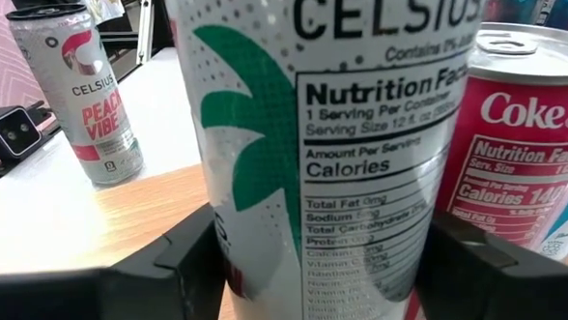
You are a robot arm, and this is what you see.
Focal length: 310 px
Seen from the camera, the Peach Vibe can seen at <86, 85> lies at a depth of 25.8 cm.
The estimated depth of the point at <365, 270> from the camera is 6.7 cm.
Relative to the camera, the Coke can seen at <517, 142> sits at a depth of 8.2 cm.
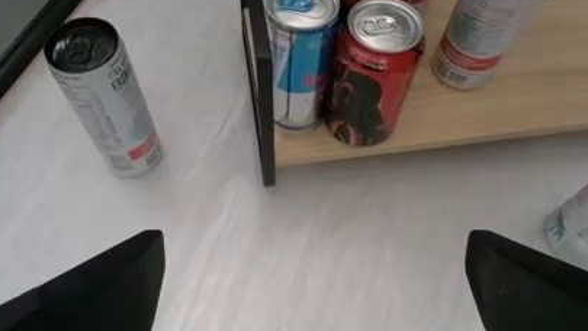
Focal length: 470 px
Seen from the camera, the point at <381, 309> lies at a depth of 40.2 cm.
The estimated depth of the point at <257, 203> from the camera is 44.6 cm.
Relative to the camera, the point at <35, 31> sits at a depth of 52.5 cm.
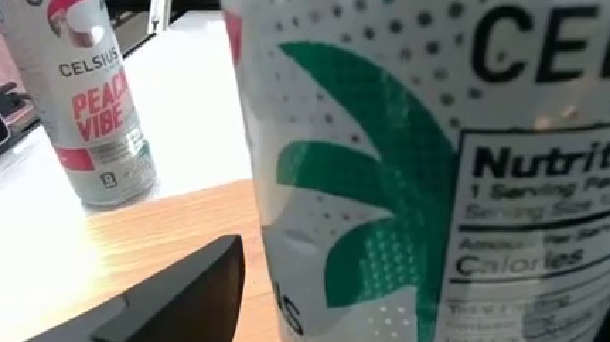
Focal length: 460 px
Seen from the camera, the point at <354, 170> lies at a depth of 5.0 cm.
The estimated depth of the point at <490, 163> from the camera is 4.5 cm.
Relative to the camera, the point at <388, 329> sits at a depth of 6.1 cm.
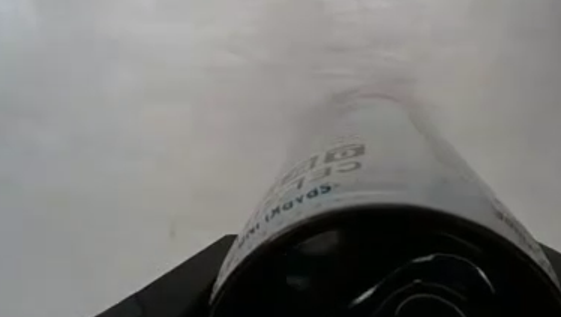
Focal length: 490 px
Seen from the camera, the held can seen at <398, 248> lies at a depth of 6.5 cm.
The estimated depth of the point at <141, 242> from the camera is 23.1 cm.
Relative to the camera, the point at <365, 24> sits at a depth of 20.2 cm.
